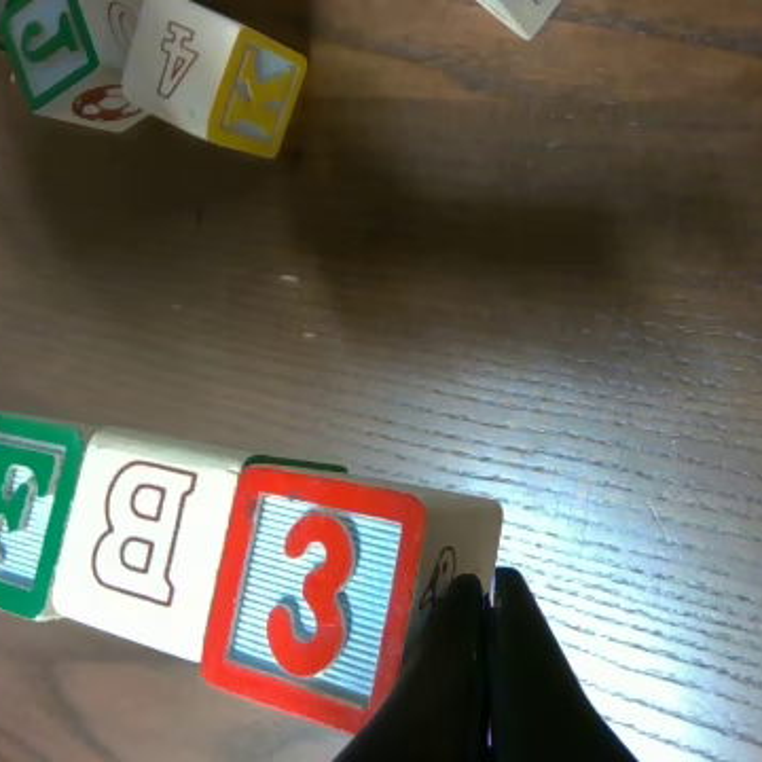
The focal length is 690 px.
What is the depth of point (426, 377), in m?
0.192
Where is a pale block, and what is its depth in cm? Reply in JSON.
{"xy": [140, 557], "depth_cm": 9.8}
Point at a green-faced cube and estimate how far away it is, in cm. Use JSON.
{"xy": [17, 462], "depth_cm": 11.1}
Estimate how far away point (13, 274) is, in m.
0.243
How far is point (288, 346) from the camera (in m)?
0.206
